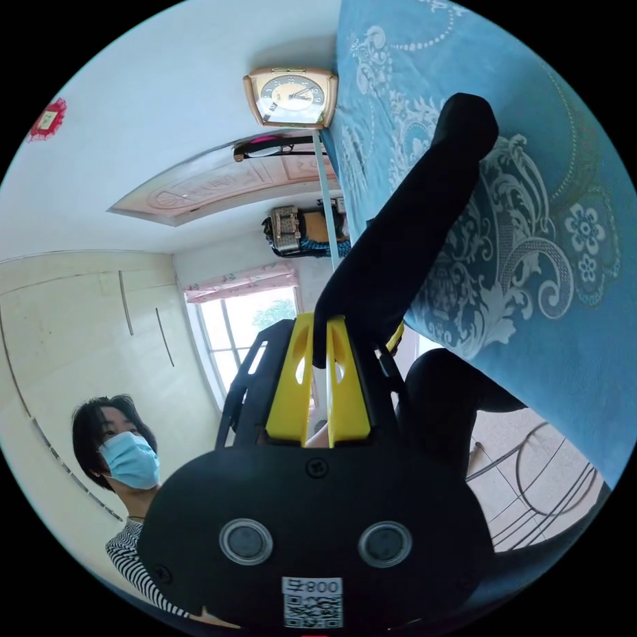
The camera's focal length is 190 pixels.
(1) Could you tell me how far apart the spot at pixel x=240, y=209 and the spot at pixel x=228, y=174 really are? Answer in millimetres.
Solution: 1044 millimetres.
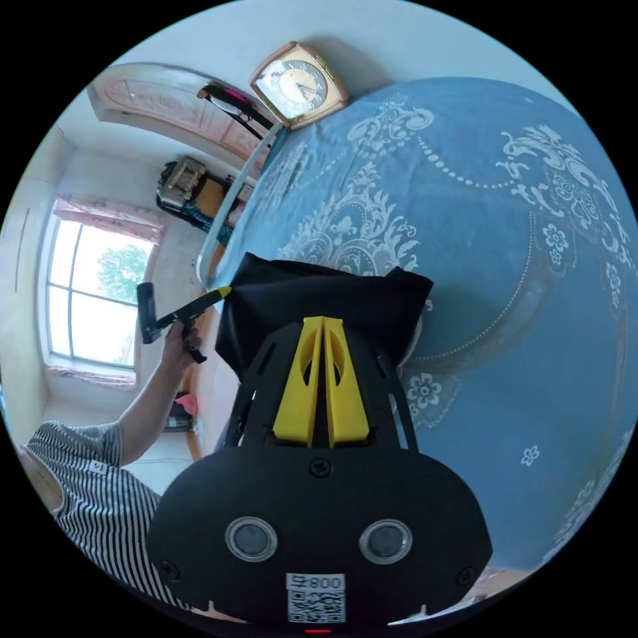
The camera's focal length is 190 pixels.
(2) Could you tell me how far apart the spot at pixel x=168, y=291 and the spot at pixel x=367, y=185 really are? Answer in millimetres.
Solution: 4416 millimetres.
